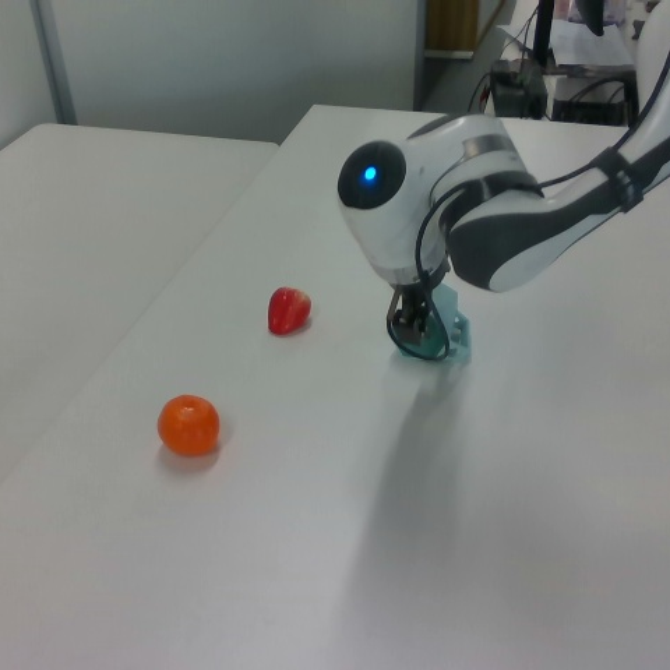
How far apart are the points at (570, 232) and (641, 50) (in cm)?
17.4
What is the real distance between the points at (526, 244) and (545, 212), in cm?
3.4
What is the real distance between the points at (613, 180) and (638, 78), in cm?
10.3
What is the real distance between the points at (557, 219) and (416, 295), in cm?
24.7
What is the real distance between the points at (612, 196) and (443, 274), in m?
0.25
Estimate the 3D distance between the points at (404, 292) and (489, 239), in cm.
22.0
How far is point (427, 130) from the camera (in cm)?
83.5
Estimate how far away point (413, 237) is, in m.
0.84
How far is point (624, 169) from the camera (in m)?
0.75
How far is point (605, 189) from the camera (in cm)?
75.0
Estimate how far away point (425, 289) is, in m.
0.97
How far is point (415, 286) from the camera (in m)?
0.96
